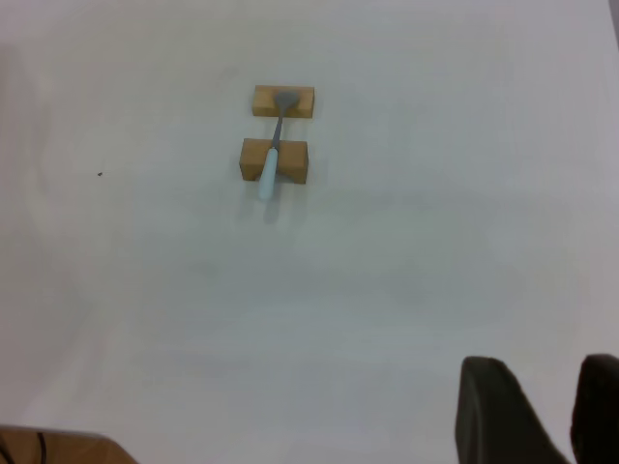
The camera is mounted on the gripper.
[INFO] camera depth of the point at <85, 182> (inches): 22.9
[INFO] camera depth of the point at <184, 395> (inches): 18.7
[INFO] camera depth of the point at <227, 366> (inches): 19.1
